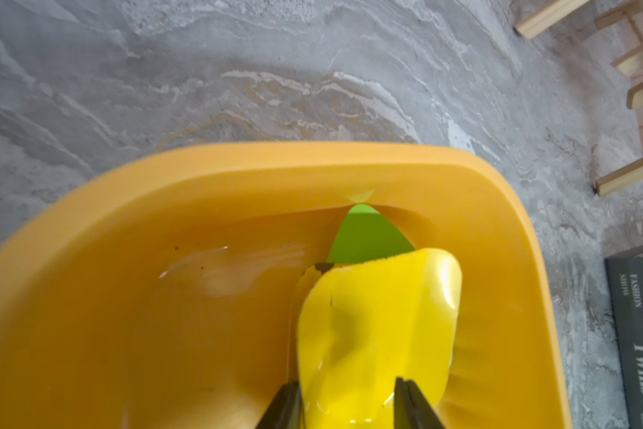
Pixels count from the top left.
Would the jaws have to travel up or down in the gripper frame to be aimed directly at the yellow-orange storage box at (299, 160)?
Up

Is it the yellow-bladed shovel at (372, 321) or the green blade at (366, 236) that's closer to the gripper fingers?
yellow-bladed shovel

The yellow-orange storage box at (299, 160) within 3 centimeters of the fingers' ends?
Nope

